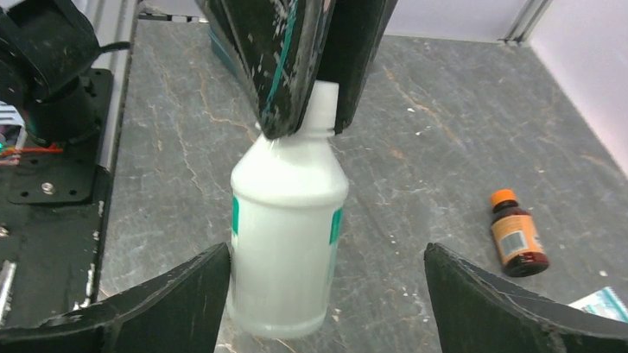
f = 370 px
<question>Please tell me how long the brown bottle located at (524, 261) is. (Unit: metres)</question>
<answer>About 0.101 metres</answer>
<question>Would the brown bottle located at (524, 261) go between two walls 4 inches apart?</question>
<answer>Yep</answer>
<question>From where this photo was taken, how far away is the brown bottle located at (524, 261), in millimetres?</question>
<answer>About 392 millimetres</answer>
